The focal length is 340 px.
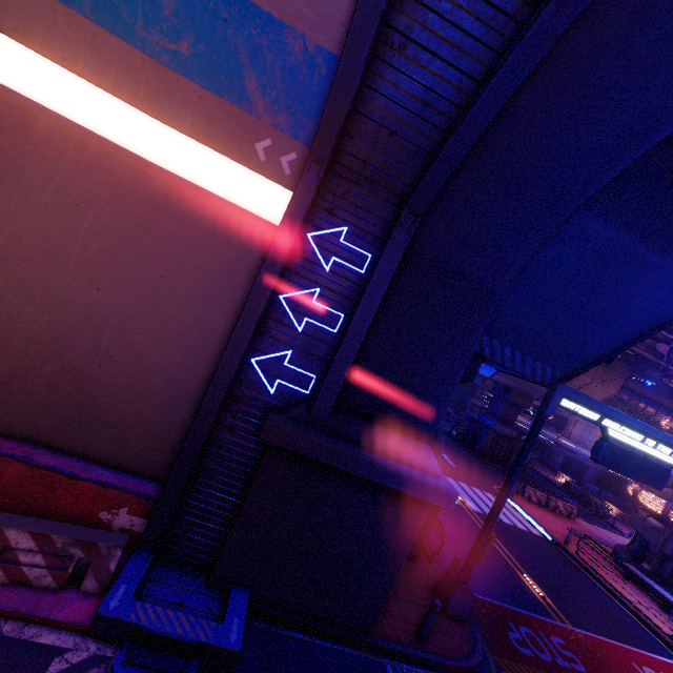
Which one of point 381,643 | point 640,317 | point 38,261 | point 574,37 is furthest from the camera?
point 640,317

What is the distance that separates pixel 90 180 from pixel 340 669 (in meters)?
11.0

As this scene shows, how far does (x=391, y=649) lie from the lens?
25.0ft

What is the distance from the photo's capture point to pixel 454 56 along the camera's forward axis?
493cm

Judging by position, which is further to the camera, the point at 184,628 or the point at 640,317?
the point at 640,317

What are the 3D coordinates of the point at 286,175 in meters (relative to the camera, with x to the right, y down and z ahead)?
(-1.03, -3.31, 6.91)

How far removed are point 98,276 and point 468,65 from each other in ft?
25.0

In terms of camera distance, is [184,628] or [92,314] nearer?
[184,628]

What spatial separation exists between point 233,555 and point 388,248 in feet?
23.6

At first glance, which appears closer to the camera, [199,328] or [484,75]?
[484,75]

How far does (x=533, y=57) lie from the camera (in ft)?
14.5

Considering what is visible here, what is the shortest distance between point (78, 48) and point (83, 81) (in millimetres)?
715

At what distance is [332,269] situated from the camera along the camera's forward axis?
7102 mm

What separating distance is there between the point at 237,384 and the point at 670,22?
27.9 ft

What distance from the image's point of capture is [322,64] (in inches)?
226

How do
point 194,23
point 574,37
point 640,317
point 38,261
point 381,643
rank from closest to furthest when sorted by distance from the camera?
point 574,37 < point 194,23 < point 38,261 < point 381,643 < point 640,317

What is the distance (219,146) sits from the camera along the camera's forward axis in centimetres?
668

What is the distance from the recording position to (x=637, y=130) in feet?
17.5

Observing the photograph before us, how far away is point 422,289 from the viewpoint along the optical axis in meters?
7.45

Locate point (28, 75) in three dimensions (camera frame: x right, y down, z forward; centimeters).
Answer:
(-581, -494, 636)

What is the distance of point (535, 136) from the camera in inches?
227

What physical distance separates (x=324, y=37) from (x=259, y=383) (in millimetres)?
6220

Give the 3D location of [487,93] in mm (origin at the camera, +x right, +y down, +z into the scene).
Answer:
(2225, -3589, 4961)
